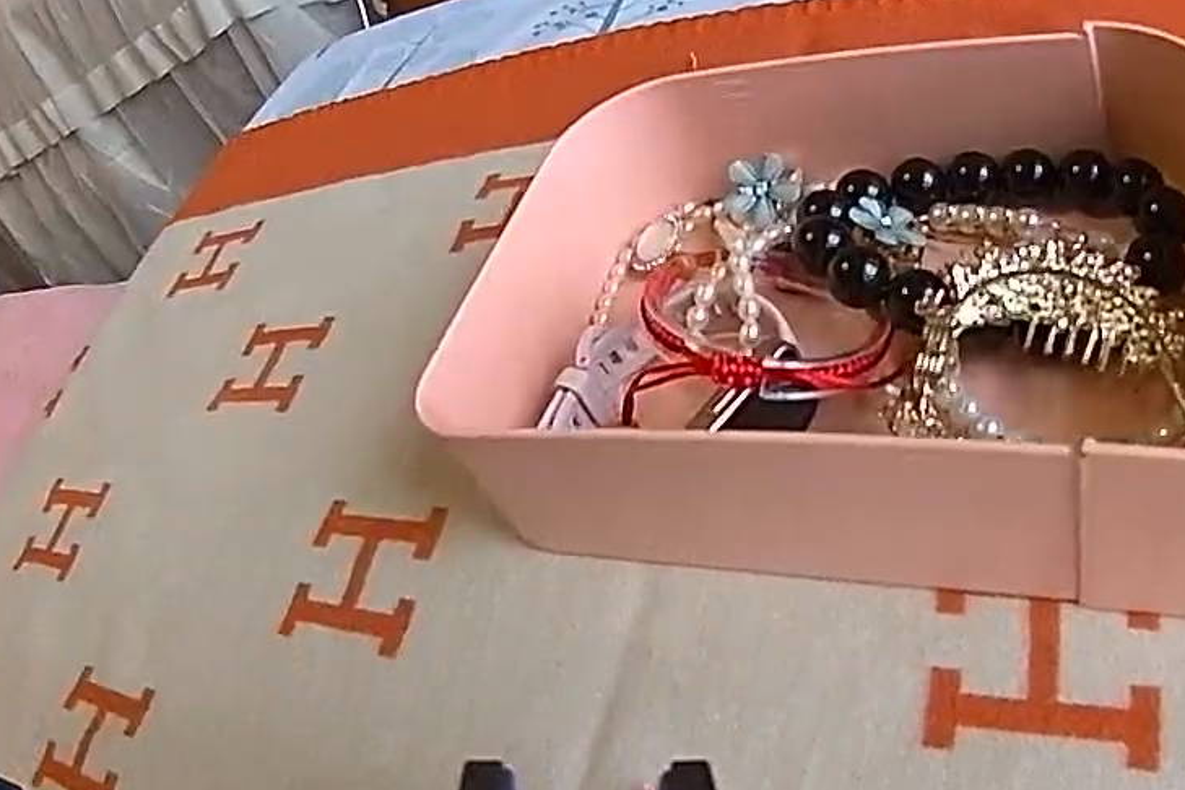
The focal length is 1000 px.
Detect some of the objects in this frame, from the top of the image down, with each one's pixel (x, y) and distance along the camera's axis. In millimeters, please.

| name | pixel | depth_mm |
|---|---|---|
| blue flower hair tie | [763, 192] | 258 |
| red string bracelet | [859, 369] | 207 |

